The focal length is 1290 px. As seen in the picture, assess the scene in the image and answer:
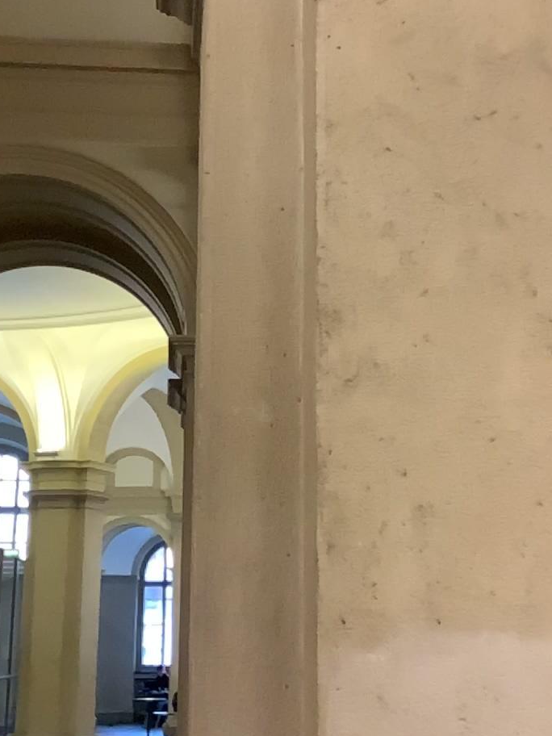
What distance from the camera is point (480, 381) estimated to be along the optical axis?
6.67ft

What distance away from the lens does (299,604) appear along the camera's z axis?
6.97 ft

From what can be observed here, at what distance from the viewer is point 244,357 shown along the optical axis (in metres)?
2.20

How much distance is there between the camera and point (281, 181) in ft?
7.49

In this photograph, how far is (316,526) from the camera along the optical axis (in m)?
2.04

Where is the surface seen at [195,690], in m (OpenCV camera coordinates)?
(-0.13, 0.51, 2.07)

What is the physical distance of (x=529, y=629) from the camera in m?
1.95

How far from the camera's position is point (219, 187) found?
225cm

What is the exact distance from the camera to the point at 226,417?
2.17 m

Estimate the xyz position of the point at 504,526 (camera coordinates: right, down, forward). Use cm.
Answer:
(35, 24, 198)

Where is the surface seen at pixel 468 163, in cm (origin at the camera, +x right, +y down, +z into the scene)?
(32, -34, 210)

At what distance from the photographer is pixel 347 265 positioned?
2.06 metres
